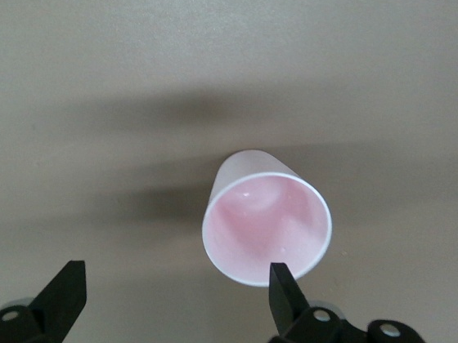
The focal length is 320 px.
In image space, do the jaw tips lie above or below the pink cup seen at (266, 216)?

Below

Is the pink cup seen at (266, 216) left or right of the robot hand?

Right

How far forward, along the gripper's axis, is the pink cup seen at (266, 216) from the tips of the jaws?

About 9.1 centimeters

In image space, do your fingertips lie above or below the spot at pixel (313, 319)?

Above

